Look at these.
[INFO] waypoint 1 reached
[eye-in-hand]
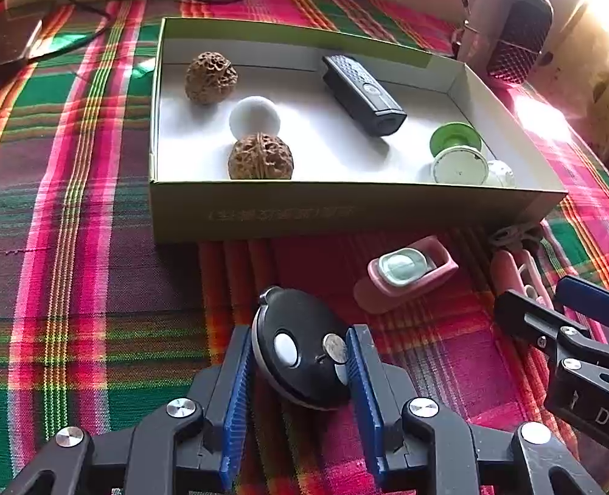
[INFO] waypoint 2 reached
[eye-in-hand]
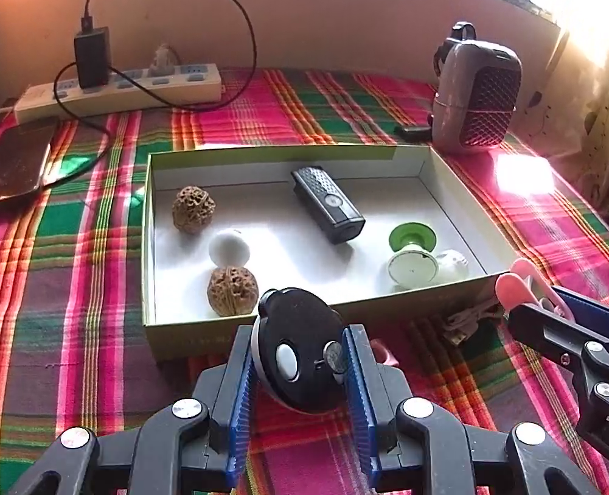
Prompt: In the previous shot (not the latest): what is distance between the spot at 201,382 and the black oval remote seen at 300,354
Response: ~0.031 metres

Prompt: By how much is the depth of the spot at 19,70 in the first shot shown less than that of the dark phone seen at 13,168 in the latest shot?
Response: 0.075 metres

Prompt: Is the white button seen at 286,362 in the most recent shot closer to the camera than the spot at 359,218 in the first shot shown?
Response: yes

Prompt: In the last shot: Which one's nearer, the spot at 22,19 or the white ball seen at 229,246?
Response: the white ball seen at 229,246

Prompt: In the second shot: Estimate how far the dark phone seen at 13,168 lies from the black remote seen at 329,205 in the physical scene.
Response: ~0.283 metres

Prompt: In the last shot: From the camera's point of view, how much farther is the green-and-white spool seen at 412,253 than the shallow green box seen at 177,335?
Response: ~0.054 metres

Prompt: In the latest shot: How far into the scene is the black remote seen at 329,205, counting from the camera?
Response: ~0.257 metres

